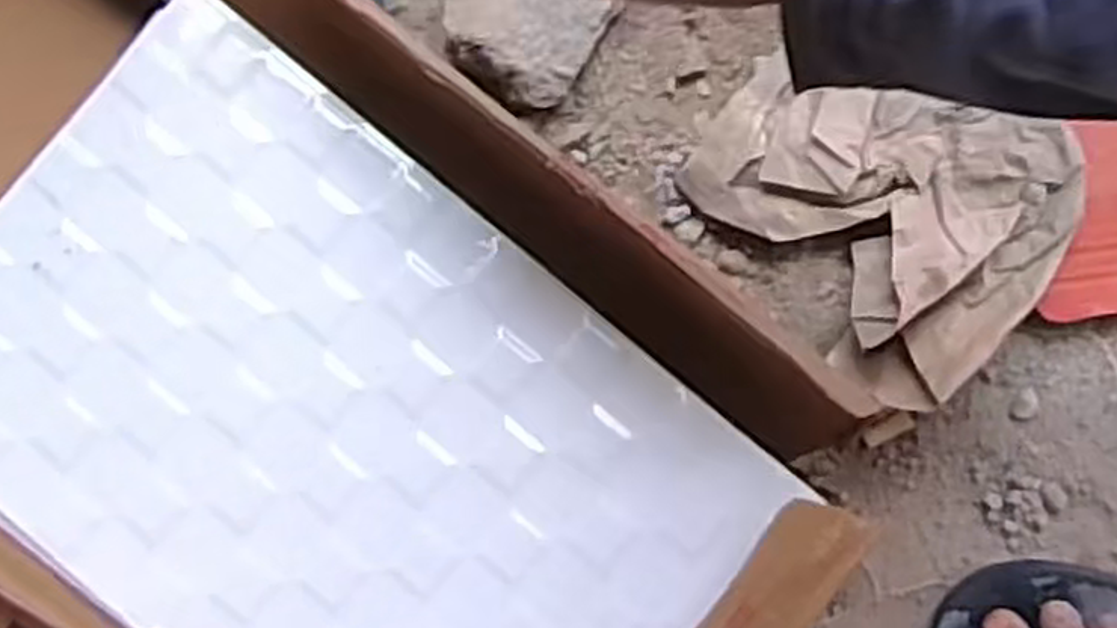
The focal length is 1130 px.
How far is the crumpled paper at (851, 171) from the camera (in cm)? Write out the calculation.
Opposite edges: (746, 79), (1030, 312)
Real size: about 17.7 cm
Apparent size = sqrt((1030 - 746)^2 + (312 - 79)^2) = 367 px
Depth = focal length * real size / apparent size = 1130 * 17.7 / 367 = 54.5 cm
